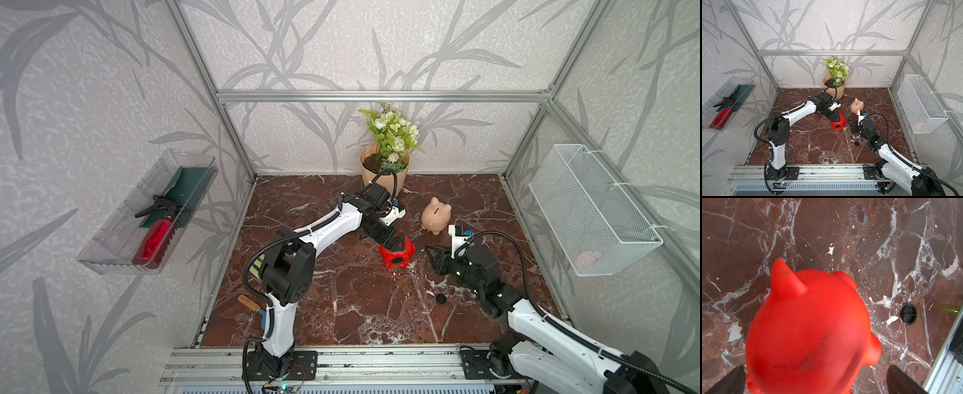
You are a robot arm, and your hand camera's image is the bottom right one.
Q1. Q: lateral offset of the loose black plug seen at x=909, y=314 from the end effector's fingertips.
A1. Right by 17.2 centimetres

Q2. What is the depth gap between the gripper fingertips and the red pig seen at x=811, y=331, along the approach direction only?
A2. 1.2 centimetres

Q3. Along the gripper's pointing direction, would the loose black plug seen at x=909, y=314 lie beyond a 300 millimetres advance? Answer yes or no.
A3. No

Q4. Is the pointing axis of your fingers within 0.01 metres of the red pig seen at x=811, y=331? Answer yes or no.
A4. No

